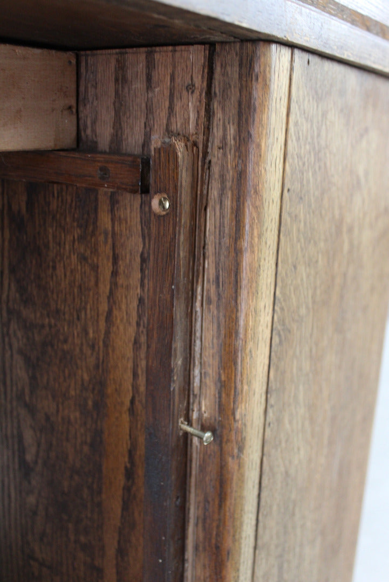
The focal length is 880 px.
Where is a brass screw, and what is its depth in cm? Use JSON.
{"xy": [196, 432], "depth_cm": 45.3}
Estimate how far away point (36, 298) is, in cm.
51.5
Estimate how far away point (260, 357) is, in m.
0.451
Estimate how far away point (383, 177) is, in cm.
54.9
